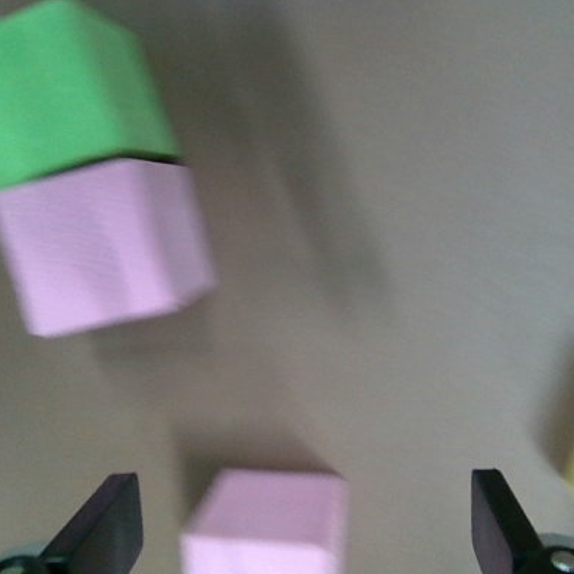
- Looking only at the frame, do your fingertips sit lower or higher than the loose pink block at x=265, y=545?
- In the frame, the fingertips appear higher than the loose pink block at x=265, y=545.
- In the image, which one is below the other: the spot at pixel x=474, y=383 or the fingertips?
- The fingertips appear below the spot at pixel x=474, y=383 in the image.
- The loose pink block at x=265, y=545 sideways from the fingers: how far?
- Around 0.9 in left.
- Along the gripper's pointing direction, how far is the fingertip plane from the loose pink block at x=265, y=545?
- 2.6 in along the approach axis.
